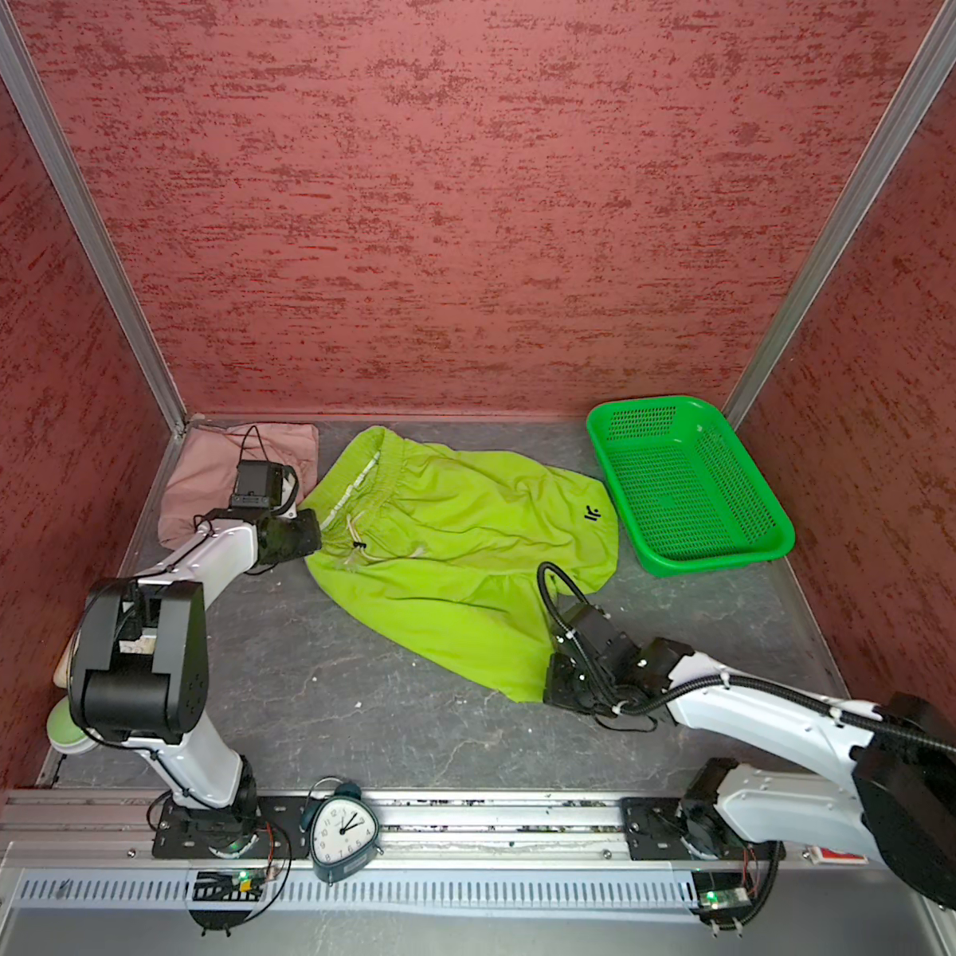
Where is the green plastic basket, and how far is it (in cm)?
(687, 496), 110.7 cm
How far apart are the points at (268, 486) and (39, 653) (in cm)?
42.7
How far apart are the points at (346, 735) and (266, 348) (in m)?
0.715
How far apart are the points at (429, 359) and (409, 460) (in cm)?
20.3
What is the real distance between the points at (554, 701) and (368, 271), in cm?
74.2
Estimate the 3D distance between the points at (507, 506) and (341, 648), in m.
0.381
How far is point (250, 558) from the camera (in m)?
0.673
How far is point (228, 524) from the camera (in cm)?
67.0
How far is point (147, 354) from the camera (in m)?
1.108
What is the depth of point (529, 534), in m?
1.044
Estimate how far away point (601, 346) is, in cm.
111.8
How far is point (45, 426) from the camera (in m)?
0.844
